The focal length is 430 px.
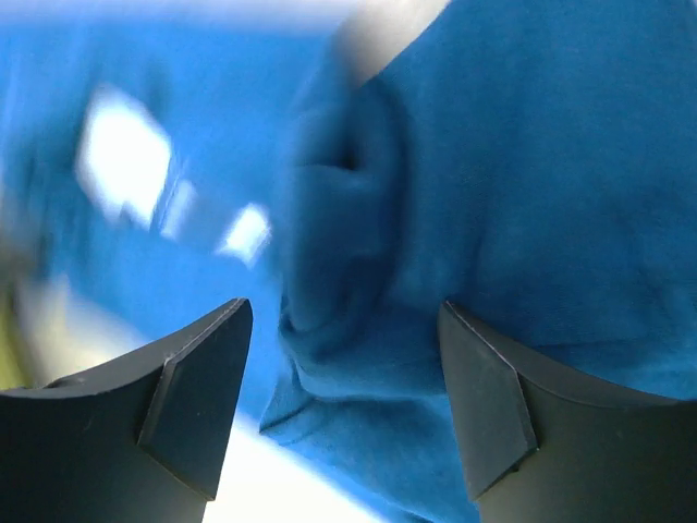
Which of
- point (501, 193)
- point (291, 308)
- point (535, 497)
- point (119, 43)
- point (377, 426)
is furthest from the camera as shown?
point (119, 43)

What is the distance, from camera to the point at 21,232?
324mm

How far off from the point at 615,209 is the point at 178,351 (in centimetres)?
11.4

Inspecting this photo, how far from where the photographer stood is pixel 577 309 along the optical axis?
0.393 ft

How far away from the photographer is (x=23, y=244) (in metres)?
0.326

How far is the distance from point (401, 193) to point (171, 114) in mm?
140

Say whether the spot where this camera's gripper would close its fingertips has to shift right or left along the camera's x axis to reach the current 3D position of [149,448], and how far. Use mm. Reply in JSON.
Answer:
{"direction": "left", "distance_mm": 33}

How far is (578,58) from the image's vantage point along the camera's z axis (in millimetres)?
107

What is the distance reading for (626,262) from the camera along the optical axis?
11.1 centimetres

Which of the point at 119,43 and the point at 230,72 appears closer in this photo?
the point at 230,72

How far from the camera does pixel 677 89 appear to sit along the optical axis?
0.322 feet

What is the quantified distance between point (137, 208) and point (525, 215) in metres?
0.220

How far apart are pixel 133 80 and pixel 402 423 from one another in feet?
0.710

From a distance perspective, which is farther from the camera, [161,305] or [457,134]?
[161,305]

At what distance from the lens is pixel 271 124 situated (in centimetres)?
17.6

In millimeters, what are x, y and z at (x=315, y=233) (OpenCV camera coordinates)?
(-11, -9, 137)

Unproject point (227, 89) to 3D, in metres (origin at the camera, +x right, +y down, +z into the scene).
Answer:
(-0.054, -0.075, 0.187)

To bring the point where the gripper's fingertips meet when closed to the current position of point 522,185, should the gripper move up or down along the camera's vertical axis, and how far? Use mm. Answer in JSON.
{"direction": "up", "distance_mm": 39}

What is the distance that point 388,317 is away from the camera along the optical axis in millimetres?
148

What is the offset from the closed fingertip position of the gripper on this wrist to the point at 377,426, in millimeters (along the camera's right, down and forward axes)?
(14, 49, 22)

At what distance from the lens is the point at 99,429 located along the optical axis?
6.1 cm

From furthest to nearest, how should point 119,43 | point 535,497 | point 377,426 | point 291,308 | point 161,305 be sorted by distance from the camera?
point 161,305 → point 119,43 → point 377,426 → point 291,308 → point 535,497

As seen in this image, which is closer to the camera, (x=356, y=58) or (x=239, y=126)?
(x=356, y=58)

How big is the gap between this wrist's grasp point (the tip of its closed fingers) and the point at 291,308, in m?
0.018

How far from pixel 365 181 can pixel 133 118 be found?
6.51 inches

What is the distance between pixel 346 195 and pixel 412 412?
0.088 m

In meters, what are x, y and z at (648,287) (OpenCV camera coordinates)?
(0.078, 0.007, 0.110)
